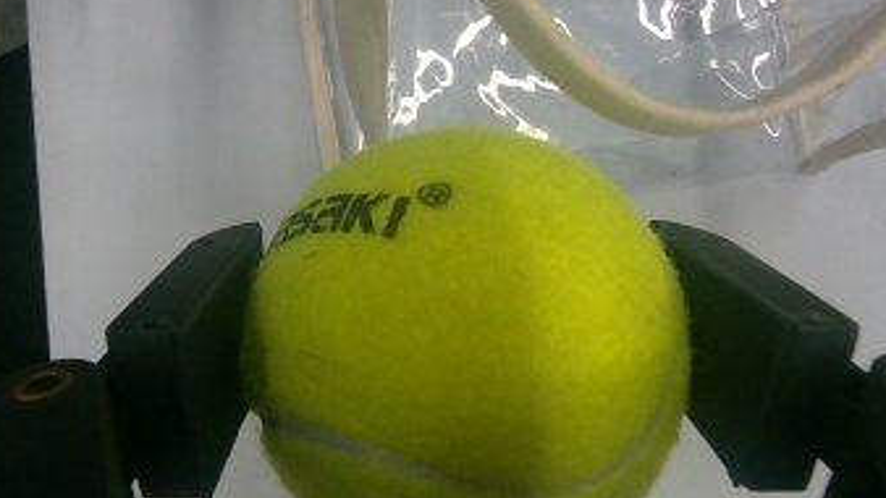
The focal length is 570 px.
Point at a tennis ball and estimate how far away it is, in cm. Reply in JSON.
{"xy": [465, 339], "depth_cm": 6.7}
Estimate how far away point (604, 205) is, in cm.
8.0
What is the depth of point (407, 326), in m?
0.069
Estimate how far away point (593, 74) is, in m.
0.093
